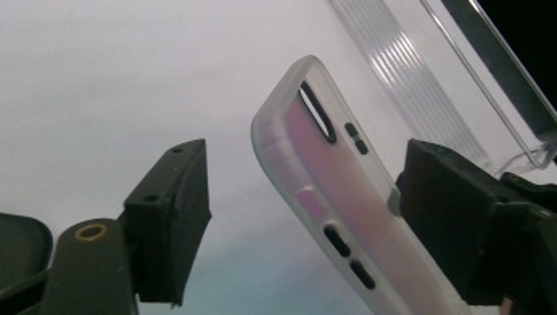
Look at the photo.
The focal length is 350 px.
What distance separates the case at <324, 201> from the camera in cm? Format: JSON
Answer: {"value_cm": 9.6}
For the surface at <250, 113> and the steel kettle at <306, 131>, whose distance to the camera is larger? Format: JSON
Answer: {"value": null}
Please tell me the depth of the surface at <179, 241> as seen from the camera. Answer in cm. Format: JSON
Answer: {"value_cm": 7.9}
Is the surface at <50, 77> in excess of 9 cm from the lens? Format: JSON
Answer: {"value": true}
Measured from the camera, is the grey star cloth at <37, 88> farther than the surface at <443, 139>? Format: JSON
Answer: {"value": null}
